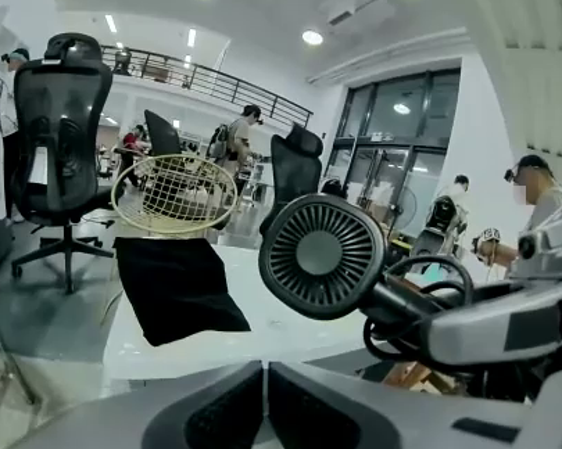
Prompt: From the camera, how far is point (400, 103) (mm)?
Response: 4625 millimeters

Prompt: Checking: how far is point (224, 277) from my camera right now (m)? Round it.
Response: 0.45 meters

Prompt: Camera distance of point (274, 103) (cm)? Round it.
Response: 605 centimeters

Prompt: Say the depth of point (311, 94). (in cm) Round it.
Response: 646 centimeters

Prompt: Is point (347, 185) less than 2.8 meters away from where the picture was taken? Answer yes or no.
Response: No

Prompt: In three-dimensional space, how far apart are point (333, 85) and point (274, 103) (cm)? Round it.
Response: 200 centimeters

